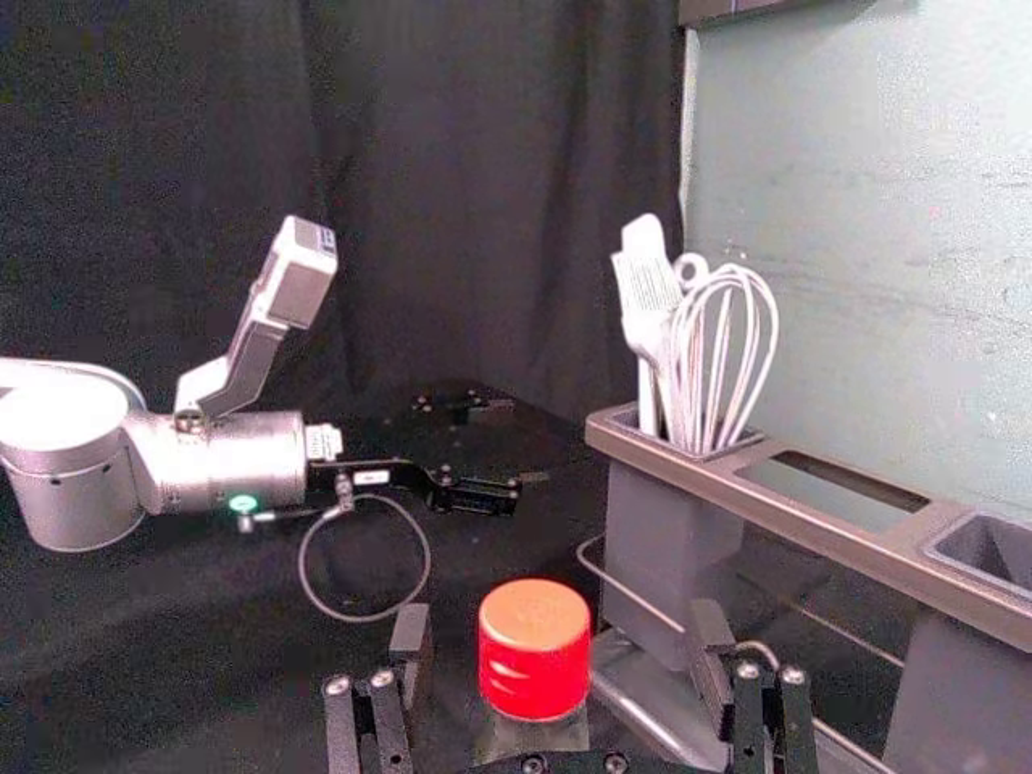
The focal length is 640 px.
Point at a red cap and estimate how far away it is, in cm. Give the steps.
Position in the image: (532, 647)
Opposite edges: (533, 578), (533, 723)
Span in the image = 723 − 578 = 145 px
True span ≈ 3.5 cm
Distance from the camera = focal length × true span / span in the image = 640 × 3.5 / 145 = 15.4 cm
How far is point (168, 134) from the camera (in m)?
0.666
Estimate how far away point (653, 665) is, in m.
0.367
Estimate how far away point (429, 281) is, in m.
0.851
